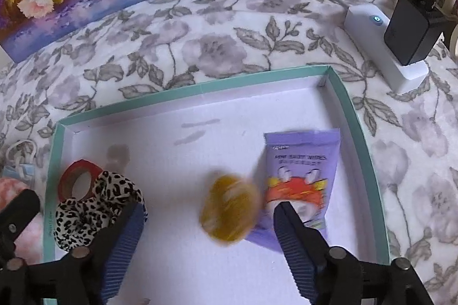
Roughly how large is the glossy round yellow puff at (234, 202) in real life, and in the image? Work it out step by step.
Actual size ≈ 5.2 cm
Edges: (220, 240), (243, 179)
Size in pixels = sqrt((243 - 220)^2 + (240 - 179)^2) = 65 px
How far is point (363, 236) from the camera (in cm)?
15.3
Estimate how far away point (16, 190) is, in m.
0.200
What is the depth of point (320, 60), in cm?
23.1
